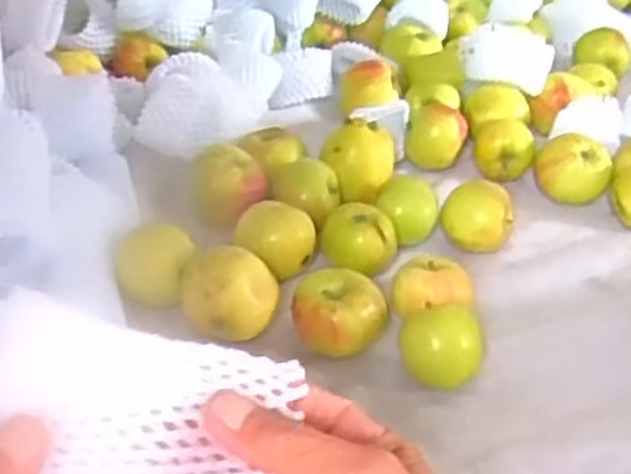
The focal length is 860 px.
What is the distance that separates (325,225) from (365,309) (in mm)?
117

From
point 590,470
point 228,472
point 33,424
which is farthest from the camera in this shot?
point 590,470

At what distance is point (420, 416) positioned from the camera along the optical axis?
1.936ft

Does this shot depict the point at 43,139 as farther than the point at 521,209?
No

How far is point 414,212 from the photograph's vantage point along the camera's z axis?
2.348ft

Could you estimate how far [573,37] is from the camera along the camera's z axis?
1.12 m

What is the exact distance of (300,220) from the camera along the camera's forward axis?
671 millimetres

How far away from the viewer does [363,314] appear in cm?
60.0

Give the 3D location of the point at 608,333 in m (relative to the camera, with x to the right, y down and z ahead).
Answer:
(0.235, 0.078, 0.699)

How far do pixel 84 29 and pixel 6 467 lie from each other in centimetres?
70.3

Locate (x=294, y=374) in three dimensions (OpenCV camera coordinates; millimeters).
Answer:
(-9, 57, 353)

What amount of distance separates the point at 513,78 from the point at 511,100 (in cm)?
2.8

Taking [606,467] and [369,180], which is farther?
[369,180]

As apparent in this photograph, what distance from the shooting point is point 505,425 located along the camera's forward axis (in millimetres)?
584

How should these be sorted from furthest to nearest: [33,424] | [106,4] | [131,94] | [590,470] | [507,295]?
[106,4], [131,94], [507,295], [590,470], [33,424]

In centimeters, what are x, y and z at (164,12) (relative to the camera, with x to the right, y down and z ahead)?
(-16.0, -23.8, 90.2)

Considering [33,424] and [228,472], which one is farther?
[228,472]

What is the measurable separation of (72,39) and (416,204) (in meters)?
0.43

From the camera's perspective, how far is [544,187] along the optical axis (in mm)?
831

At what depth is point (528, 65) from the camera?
35.29 inches

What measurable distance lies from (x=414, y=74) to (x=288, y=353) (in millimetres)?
432

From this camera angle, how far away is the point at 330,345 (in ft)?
1.98
